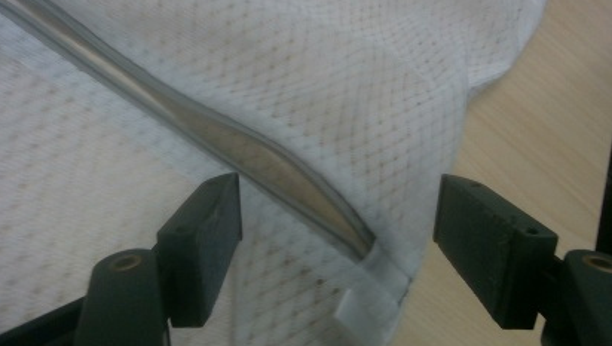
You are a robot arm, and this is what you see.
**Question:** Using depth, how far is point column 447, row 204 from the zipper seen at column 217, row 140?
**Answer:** approximately 76 mm

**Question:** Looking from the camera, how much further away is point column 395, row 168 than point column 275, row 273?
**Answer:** approximately 28 mm

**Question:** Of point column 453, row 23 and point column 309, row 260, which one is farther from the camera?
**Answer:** point column 453, row 23

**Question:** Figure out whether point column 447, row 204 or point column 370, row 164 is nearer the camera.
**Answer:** point column 447, row 204

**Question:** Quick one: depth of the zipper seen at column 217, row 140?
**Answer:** approximately 110 mm

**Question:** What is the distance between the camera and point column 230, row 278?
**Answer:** approximately 97 mm

